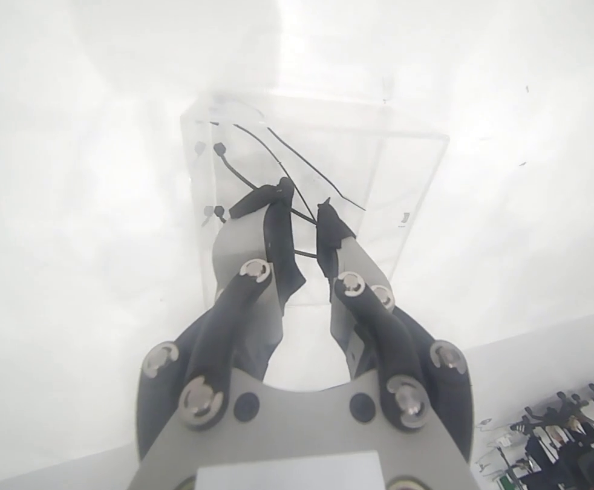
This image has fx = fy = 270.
Please report the distance between the lens and the surface at (517, 421). [metres] around 2.854 m
How far into the scene is the surface at (409, 135), counting from the camera? [metres] around 0.134 m
The surface at (584, 359) further away than the surface at (443, 181)? Answer yes or no. yes
The surface at (332, 248) from the surface at (584, 359), distance? [metres] around 3.178 m
